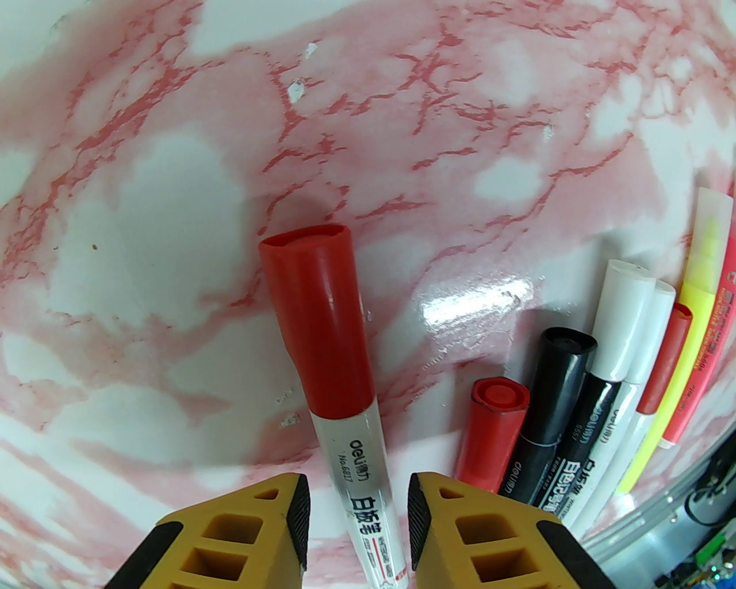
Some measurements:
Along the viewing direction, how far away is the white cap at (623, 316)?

8.4 centimeters

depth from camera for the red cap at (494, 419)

8.9 centimeters

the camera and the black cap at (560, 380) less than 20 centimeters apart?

Yes

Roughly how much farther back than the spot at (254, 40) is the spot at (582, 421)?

3.3 centimeters

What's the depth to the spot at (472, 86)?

7.2 centimeters

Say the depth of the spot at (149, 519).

10.6 centimeters

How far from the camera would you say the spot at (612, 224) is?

8.9 centimeters

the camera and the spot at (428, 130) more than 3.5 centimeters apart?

Yes

